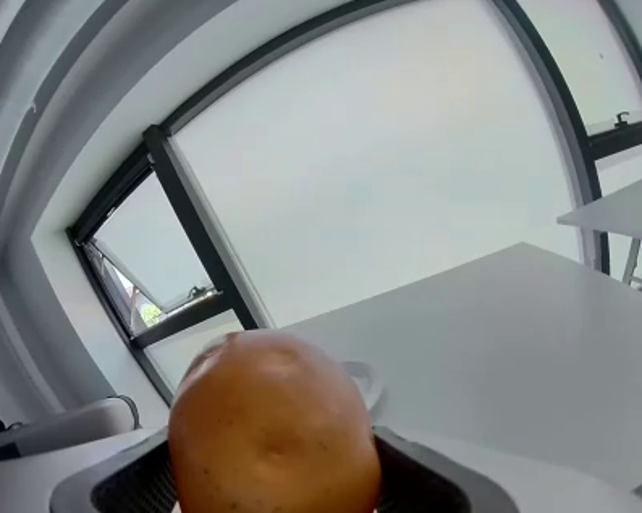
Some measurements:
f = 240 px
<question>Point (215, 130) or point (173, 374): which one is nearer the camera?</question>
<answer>Point (215, 130).</answer>
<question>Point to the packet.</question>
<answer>Packet not found.</answer>
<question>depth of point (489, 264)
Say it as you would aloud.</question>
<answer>Five hundred fifty-six millimetres.</answer>
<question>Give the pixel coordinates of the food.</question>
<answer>(274, 455)</answer>
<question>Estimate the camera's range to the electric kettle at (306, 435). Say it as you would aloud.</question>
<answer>Not in this picture.</answer>
